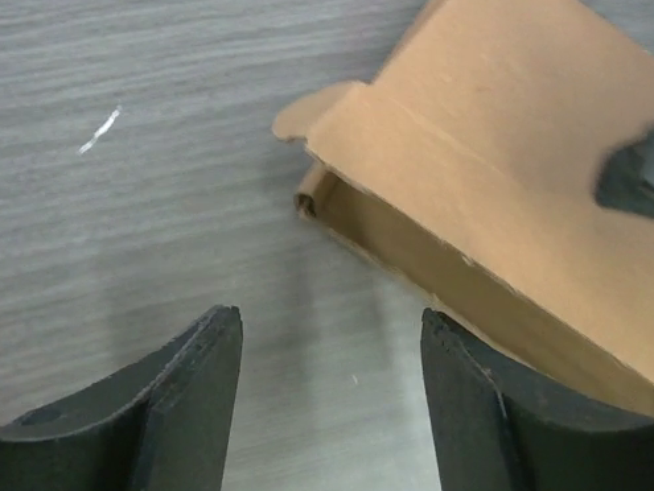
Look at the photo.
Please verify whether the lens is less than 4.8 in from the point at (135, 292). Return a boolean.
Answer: False
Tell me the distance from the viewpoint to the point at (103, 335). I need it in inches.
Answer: About 8.0 in from the camera.
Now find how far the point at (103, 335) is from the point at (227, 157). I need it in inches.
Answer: Roughly 3.4 in.
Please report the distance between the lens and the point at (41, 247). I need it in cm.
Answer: It's about 20.7 cm away.
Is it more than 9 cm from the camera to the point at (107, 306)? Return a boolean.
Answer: True
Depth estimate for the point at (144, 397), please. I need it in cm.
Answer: Close to 8.4 cm.
